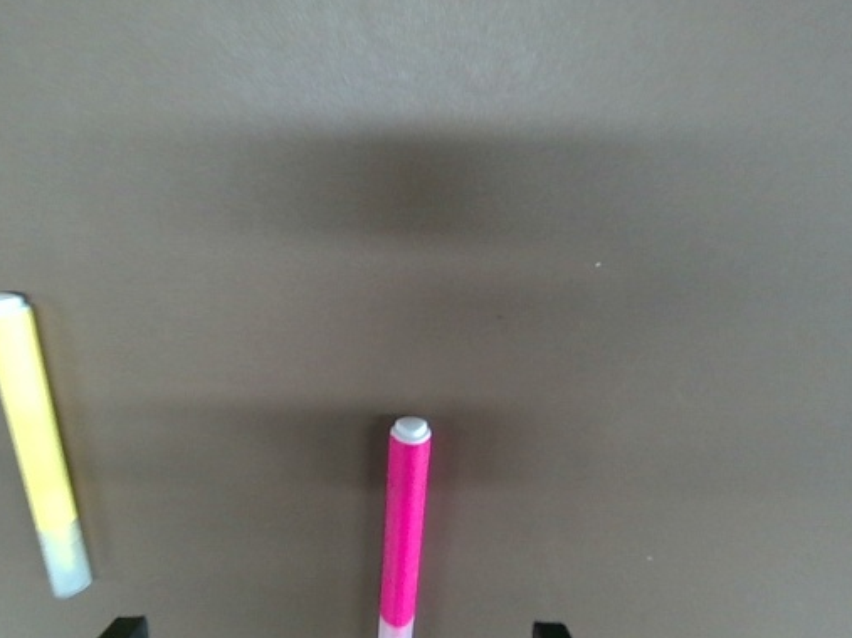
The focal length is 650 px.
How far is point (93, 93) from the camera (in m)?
0.211
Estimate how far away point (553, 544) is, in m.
0.281
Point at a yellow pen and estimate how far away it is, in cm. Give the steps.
Pixel: (34, 437)
Endpoints: (15, 450), (62, 437)
Span in pixels = sqrt((62 - 15)**2 + (450 - 437)**2) = 49 px
Actual span ~ 1.8 cm
Distance from the camera = focal length * actual span / span in pixels = 650 * 1.8 / 49 = 23.9 cm
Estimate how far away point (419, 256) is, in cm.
23.0
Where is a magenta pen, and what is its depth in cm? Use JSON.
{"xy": [402, 538], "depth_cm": 26.7}
